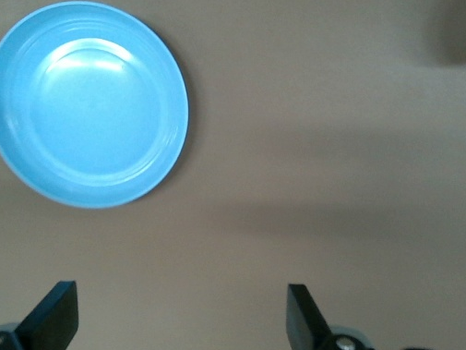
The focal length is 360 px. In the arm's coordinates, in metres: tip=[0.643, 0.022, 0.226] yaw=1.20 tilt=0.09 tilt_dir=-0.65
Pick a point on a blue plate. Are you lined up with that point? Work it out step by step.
Blue plate: pixel (87, 104)
Spot straight below the gripper: (202, 175)
Error right in the image ≈ -0.116 m
Error up in the image ≈ 0.076 m
Image right, in the arm's axes = (cos(yaw), sin(yaw)) = (cos(1.20), sin(1.20)) = (0.362, 0.932)
Image up, in the arm's axes = (-sin(yaw), cos(yaw)) = (-0.932, 0.362)
Move = error right × image right + error up × image up = -0.116 × (0.362, 0.932) + 0.076 × (-0.932, 0.362) = (-0.113, -0.081) m
Goal = tip + move = (0.643, 0.022) + (-0.113, -0.081) = (0.530, -0.059) m
Distance to move = √((-0.113)² + (-0.081)²) = 0.139 m
Lined up (within 0.02 m)? 0.139 ≥ 0.02, so no
